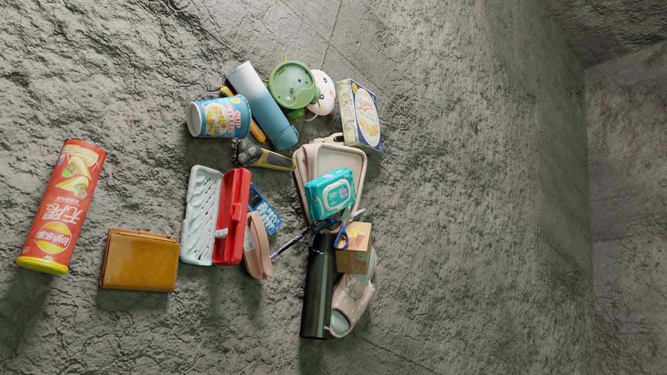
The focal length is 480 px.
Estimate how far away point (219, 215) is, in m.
0.901
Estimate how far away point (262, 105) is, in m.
1.077
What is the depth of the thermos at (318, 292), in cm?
111.1
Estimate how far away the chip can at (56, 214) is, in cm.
77.2
